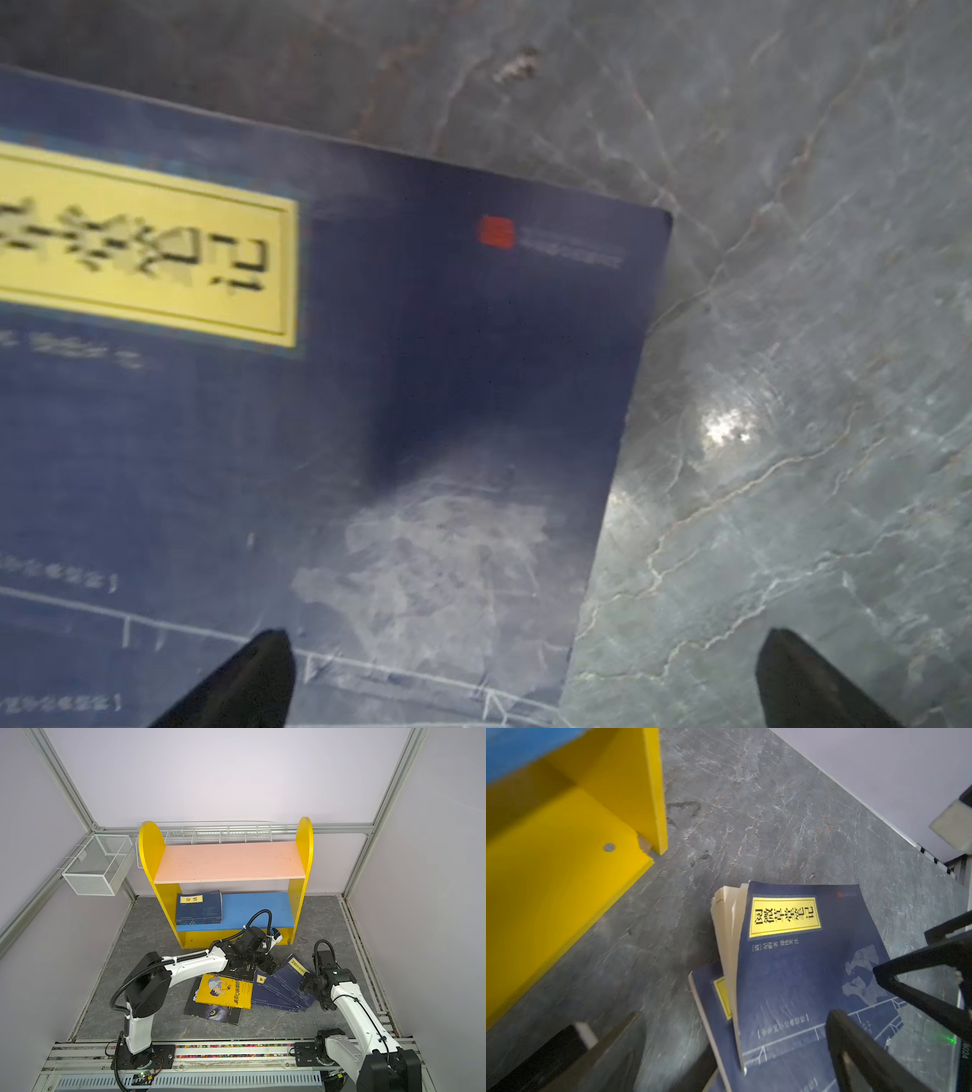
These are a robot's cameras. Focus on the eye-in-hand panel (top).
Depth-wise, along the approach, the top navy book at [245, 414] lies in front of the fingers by 3.5 centimeters.
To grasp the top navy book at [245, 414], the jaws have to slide left.
